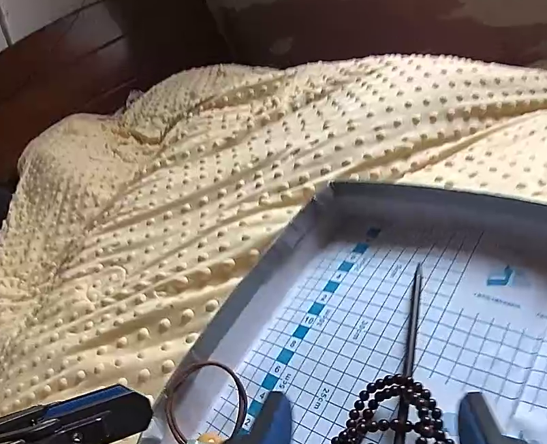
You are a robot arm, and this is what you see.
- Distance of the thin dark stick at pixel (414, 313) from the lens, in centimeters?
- Approx. 22.7 cm
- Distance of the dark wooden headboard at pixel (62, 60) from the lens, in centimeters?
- Approx. 106.6 cm
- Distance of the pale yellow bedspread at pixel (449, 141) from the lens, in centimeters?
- Approx. 41.6 cm
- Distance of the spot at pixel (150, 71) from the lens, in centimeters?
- Approx. 125.0 cm
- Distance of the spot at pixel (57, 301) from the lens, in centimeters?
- Approx. 40.8 cm
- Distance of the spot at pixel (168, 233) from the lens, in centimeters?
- Approx. 43.7 cm
